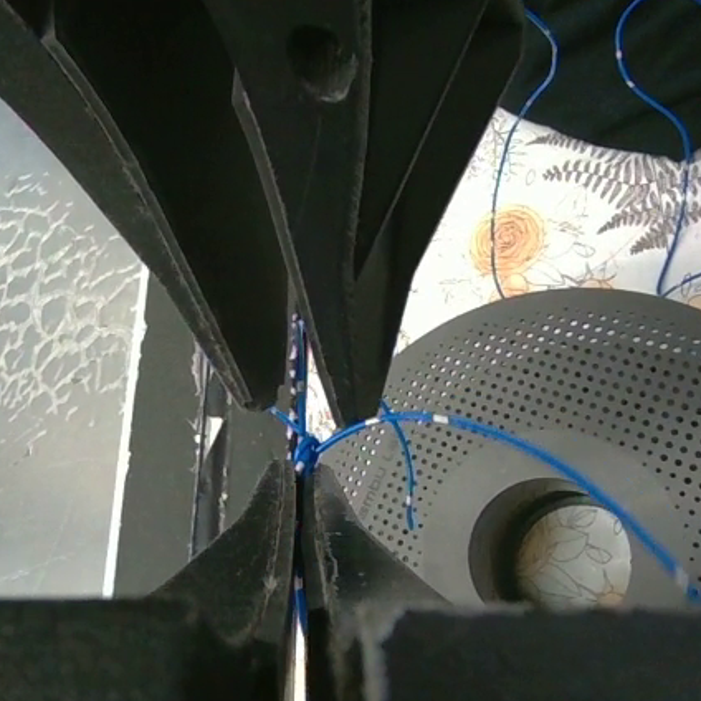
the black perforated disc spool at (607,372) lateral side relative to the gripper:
right
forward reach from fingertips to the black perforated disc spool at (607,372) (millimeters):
88
